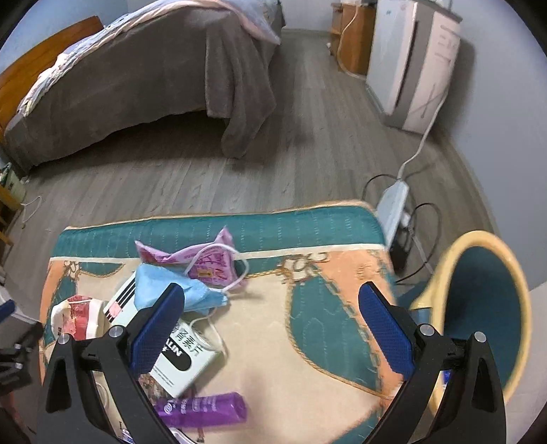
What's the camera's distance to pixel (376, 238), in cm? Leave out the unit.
23.0
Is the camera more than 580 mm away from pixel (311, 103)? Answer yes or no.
yes
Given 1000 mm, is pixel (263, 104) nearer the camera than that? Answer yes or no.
yes
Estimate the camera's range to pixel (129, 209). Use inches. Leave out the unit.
22.2
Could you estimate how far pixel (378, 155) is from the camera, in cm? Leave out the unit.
64.8
